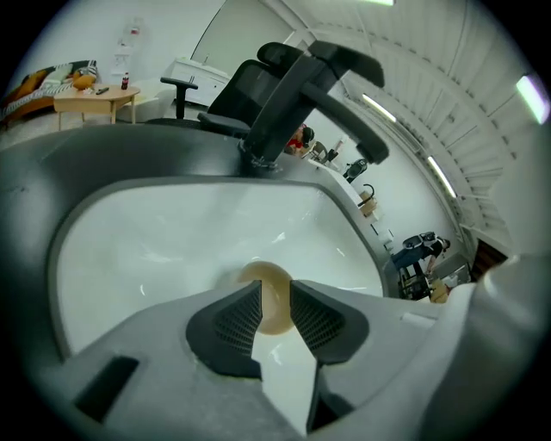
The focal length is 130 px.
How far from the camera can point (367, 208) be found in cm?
359.2

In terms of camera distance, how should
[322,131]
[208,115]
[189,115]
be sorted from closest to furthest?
[208,115]
[189,115]
[322,131]

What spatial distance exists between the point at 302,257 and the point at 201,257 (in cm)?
22.7

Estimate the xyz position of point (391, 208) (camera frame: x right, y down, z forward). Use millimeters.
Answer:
(3956, -261, 3585)

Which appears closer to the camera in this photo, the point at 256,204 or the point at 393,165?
the point at 256,204

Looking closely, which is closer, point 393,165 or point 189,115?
point 189,115

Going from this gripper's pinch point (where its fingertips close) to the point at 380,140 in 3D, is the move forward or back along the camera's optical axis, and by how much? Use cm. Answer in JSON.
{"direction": "back", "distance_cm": 2.9}

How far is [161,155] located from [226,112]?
89.6 centimetres

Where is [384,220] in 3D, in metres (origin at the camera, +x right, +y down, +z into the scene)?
(3.802, 0.126, 3.773)

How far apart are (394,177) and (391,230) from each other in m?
1.843

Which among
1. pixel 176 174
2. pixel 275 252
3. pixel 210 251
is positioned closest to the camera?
pixel 176 174

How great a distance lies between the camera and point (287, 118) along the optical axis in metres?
0.132

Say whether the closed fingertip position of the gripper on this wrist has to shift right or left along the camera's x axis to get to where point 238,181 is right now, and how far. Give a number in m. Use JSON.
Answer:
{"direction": "left", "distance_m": 0.050}

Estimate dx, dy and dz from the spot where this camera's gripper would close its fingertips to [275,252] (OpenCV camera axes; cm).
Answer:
(-0.7, 3.0, 18.2)

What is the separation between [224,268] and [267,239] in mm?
111

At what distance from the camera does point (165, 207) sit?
105mm

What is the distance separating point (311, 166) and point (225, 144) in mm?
264

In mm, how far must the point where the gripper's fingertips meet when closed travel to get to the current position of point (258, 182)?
118

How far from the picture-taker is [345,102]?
0.296ft

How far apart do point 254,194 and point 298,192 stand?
113 millimetres

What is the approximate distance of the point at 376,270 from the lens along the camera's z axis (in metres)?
0.265

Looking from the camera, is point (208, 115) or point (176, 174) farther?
point (208, 115)

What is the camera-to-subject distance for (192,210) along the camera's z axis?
130mm

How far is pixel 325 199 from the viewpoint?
0.336 metres

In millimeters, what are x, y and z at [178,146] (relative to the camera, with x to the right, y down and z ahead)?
(-104, -75, 110)

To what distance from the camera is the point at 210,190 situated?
5.02 inches

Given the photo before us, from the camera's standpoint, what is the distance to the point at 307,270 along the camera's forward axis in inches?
11.82
